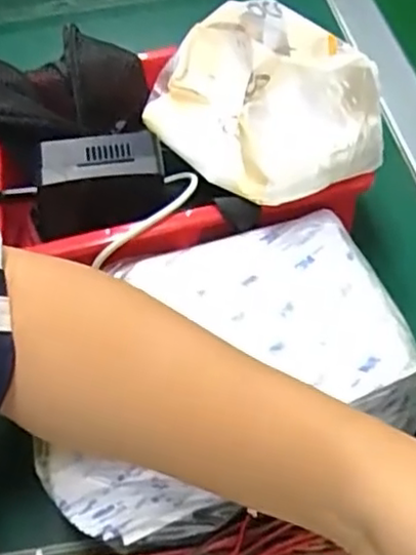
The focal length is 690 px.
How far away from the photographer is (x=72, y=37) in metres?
0.483

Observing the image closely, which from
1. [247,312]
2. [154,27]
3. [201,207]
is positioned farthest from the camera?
[154,27]

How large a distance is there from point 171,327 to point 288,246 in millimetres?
116

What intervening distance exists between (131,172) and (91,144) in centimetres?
3.0

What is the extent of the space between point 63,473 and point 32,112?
238 mm

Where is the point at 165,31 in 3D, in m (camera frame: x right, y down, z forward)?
(-0.042, -0.246, 0.663)

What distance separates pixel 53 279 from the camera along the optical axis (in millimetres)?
329

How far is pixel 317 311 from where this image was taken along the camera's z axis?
0.364 meters

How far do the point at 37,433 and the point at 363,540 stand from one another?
0.167 m

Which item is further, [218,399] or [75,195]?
[75,195]

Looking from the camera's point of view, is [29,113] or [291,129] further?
[29,113]

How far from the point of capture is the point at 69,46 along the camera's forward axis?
48.6 centimetres

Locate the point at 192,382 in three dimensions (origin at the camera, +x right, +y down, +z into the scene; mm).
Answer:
(-7, 42, 285)

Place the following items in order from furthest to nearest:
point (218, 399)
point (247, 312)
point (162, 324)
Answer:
1. point (247, 312)
2. point (162, 324)
3. point (218, 399)

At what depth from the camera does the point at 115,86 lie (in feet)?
1.629

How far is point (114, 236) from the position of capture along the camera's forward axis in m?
0.399

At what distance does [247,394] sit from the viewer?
0.269 metres

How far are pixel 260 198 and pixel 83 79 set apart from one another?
0.189m

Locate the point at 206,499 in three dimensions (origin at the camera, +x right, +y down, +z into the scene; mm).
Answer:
(-1, 100, 327)

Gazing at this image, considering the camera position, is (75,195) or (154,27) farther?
(154,27)

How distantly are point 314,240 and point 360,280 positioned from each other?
0.122 feet

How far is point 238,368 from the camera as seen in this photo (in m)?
0.280

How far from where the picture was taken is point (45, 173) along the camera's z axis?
1.306 ft
